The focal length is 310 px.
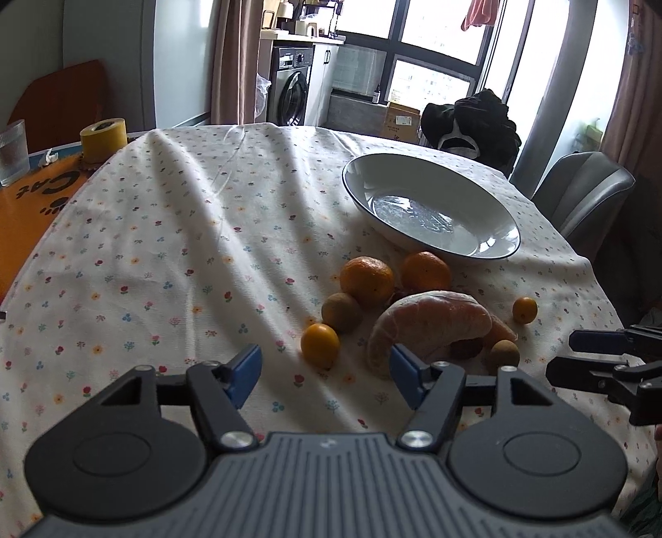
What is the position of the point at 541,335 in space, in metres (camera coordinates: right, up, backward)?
(0.208, -0.058, -0.240)

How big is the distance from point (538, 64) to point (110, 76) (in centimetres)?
200.7

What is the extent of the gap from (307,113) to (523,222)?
2155 millimetres

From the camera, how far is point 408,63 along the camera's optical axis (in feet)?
7.41

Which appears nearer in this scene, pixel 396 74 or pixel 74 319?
pixel 74 319

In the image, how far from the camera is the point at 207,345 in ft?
0.62

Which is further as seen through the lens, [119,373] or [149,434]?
[119,373]

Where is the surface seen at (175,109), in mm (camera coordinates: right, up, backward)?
(-518, 570, -848)

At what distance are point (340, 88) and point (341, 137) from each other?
2.60 meters

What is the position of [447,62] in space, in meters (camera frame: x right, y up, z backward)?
(1.086, 1.908, -2.101)

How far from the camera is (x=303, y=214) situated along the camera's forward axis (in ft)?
0.99

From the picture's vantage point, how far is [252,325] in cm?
20.1

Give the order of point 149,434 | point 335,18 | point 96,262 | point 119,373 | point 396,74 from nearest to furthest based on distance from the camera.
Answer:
1. point 149,434
2. point 119,373
3. point 96,262
4. point 335,18
5. point 396,74

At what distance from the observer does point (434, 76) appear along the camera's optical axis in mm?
2273

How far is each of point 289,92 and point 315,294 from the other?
181.7 centimetres

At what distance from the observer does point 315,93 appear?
6.972 feet

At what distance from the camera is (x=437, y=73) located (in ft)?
7.34

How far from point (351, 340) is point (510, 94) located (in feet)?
6.87

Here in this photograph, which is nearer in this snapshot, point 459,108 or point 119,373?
point 119,373

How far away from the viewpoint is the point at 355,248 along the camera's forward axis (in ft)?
0.93

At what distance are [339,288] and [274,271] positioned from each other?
0.05 metres

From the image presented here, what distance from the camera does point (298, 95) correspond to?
179.3 cm

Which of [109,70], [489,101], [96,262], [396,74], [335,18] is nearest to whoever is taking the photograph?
[96,262]
